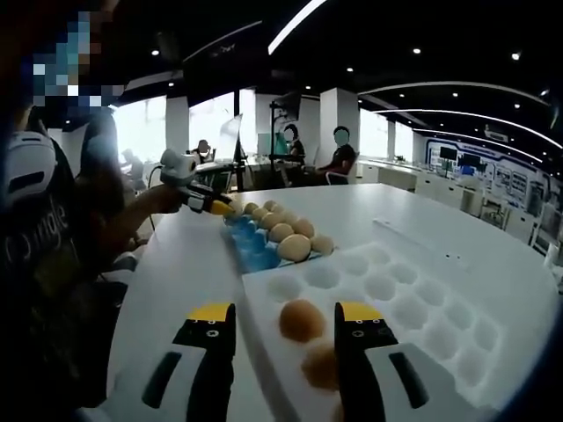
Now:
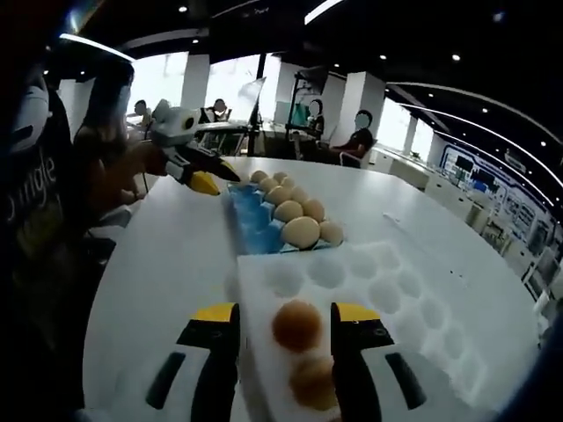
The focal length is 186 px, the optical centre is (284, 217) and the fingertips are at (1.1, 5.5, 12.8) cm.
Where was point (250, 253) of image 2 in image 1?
[251, 272]
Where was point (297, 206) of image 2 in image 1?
[288, 227]
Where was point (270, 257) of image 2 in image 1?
[269, 271]
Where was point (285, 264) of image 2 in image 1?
[284, 275]
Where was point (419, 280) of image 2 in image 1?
[413, 268]
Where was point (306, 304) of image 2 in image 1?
[305, 302]
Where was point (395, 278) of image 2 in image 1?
[388, 270]
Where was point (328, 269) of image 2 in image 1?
[323, 273]
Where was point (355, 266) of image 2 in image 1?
[348, 267]
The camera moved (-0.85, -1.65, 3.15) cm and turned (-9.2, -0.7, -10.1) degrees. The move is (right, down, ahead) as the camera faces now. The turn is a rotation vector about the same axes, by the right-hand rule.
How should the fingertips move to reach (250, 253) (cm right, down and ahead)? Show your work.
In image 1: (251, 272)
Lens distortion: small
Without the rotation = (251, 272) rotated by (9.2, 0.7, 10.1) degrees = (248, 235)
Parallax in y = 235 - 253 = -18 px
Pixels from centre = 235 - 217 = 18 px
Depth = (focal length * move down - pixels from centre * move ahead) / parallax = (186 * (-1.65) - 18 * 3.15) / (-18) = (-306.9 - 56.7) / (-18) = -363.6 / (-18) = 20.2 cm
Right of the camera = (x - centre x) * depth / focal length = (250 - 284) * 20.2 / 186 = -3.7 cm
Down from the camera = (y - centre y) * depth / focal length = (253 - 217) * 20.2 / 186 = 3.9 cm
From the fingertips = (right, down, depth) - fingertips = (-3.7, 3.9, 20.2) - (1.1, 5.5, 12.8) = (-4.8, -1.6, 7.4) cm
Between the fingers? no
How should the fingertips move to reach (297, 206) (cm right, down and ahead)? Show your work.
In image 1: (288, 227)
Lens distortion: small
Without the rotation = (288, 227) rotated by (9.2, 0.7, 10.1) degrees = (291, 198)
Parallax in y = 198 - 206 = -8 px, too small to triangulate
Depth: about 27.2 cm
Right of the camera = (x - centre x) * depth / focal length = (297 - 284) * 27.2 / 186 = 1.9 cm
Down from the camera = (y - centre y) * depth / focal length = (206 - 217) * 27.2 / 186 = -1.6 cm
From the fingertips = (right, down, depth) - fingertips = (1.9, -1.6, 27.2) - (1.1, 5.5, 12.8) = (0.8, -7.1, 14.4) cm
Between the fingers? no
